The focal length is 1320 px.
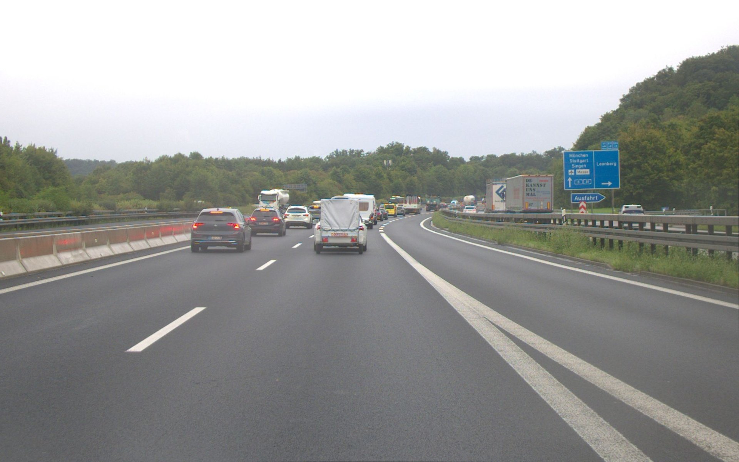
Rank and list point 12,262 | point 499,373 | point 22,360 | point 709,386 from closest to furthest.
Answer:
point 709,386
point 499,373
point 22,360
point 12,262

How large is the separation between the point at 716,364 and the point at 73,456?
721 cm

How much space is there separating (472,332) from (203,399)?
6.31 meters

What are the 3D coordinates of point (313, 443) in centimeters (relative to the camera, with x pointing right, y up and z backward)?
(-34, -138, -844)

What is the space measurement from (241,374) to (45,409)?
2.50 metres

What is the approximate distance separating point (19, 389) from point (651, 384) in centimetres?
541

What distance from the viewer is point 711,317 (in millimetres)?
18700

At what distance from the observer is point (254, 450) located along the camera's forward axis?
27.3ft

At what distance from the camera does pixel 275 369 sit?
41.2 ft

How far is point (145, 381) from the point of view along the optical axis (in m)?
11.5

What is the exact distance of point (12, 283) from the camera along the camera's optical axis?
25173 mm

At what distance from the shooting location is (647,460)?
26.4 ft

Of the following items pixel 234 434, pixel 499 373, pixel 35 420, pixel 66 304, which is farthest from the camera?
pixel 66 304

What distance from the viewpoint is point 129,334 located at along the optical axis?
15630mm

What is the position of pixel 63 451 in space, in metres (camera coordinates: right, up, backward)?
(-1.89, -1.39, -8.23)

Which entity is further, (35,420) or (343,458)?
(35,420)

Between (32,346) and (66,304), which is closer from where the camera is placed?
(32,346)

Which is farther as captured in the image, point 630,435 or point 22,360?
point 22,360

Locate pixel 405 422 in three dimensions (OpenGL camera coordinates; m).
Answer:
(0.28, -1.42, -9.61)

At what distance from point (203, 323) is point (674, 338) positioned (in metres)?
5.90

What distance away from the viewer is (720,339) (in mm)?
15514

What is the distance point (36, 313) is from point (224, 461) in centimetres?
1109

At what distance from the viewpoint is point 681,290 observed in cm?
2457
